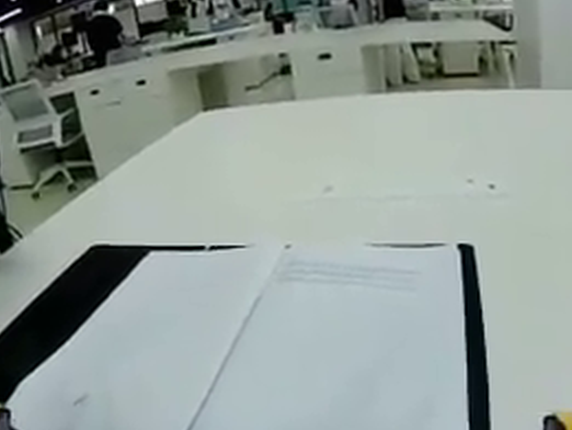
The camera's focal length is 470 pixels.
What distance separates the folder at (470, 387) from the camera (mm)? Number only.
294
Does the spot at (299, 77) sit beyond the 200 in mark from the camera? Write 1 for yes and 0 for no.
0
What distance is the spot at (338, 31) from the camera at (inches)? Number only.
112.1
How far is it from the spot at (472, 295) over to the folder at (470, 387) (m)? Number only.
0.110
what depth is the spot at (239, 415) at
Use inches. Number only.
11.8
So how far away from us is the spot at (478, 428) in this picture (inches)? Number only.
10.3
